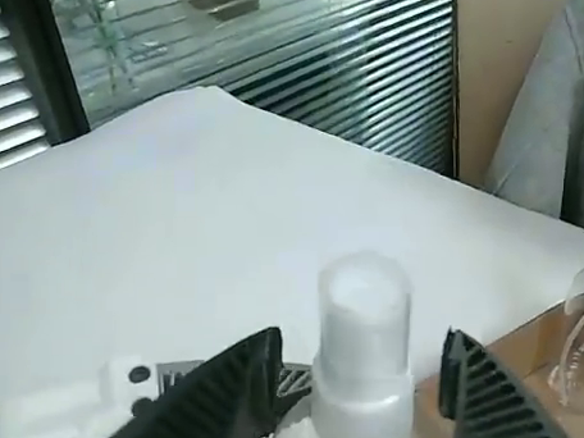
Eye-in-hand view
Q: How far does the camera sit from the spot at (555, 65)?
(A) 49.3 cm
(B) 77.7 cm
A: A
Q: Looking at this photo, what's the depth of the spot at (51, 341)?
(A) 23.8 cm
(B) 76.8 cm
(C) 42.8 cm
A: C
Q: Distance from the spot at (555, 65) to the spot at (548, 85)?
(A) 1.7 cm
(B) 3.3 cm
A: A
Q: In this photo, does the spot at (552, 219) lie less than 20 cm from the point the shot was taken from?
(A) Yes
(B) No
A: B
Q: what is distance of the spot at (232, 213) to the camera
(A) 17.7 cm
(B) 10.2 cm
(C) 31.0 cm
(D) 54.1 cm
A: D
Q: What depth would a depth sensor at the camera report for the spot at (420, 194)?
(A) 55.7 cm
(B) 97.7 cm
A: A
